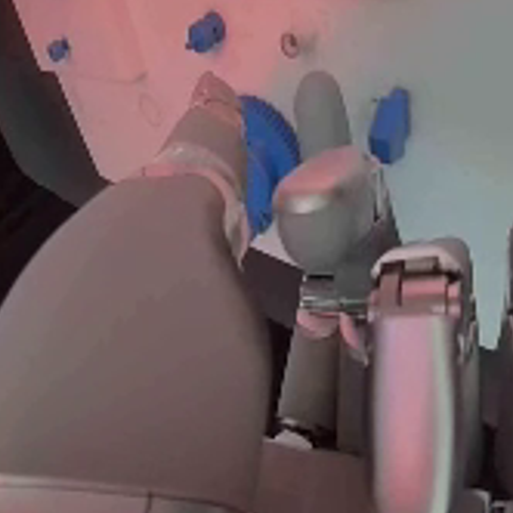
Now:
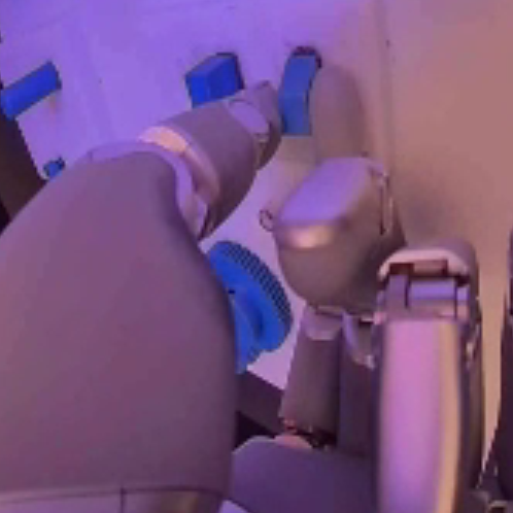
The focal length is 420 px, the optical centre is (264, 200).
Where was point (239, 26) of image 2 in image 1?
out of view
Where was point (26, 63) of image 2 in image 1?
out of view
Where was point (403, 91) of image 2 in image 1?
out of view
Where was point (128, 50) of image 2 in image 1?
out of view
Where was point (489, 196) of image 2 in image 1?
out of view
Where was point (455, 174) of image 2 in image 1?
out of view
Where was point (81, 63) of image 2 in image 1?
out of view
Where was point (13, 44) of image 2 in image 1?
out of view
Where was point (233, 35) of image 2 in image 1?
out of view
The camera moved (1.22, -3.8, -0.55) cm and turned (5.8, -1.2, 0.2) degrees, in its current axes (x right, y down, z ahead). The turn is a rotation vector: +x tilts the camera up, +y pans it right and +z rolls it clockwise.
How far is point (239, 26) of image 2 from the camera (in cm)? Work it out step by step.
Match in image 1: out of view, so can't triangulate
Estimated depth ≈ 14.2 cm
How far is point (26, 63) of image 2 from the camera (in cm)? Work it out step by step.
Match in image 1: out of view, so can't triangulate
Estimated depth ≈ 25.6 cm
